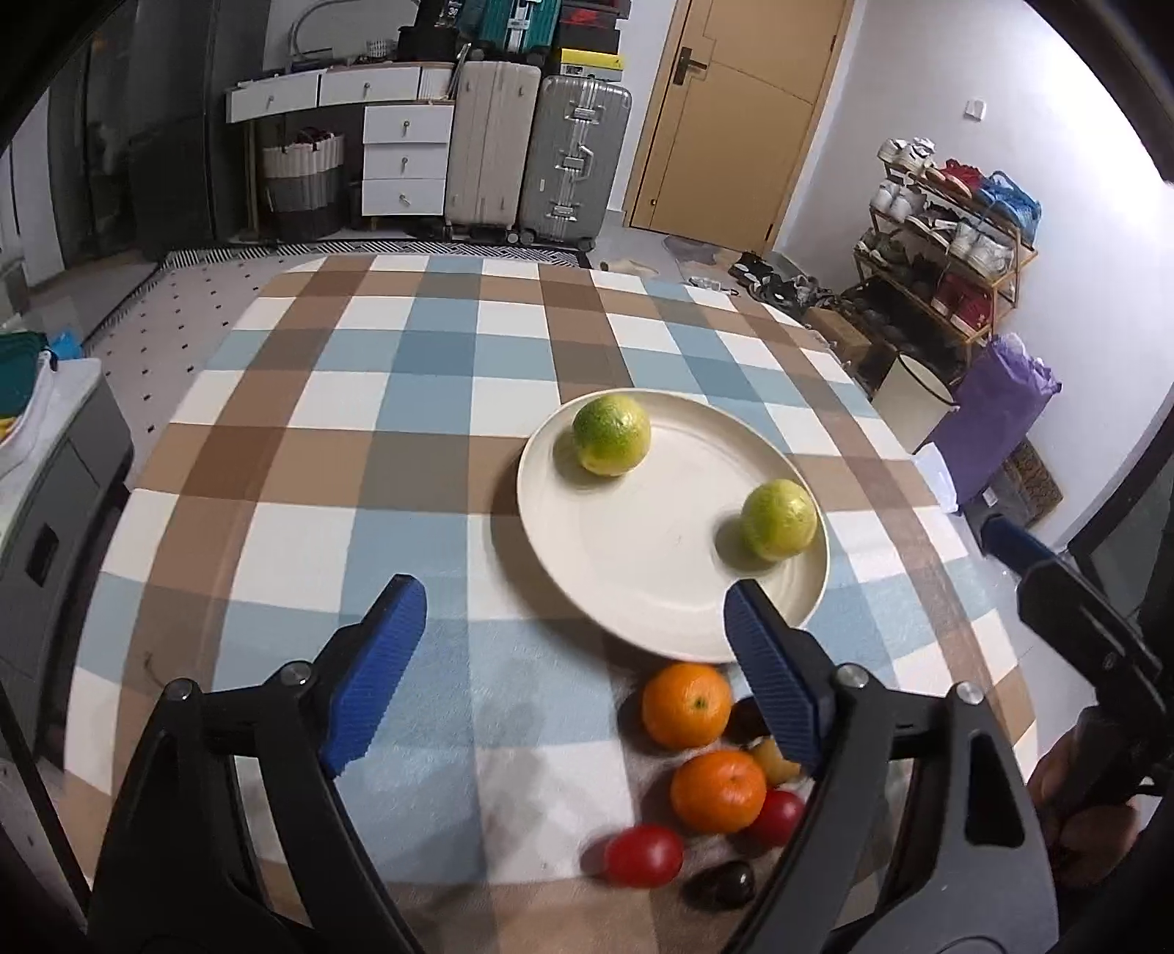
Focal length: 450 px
Q1. Planning a pinch grasp: is the green-yellow fruit seen at <613, 432> narrower than the 7 cm finger gap?
A1. yep

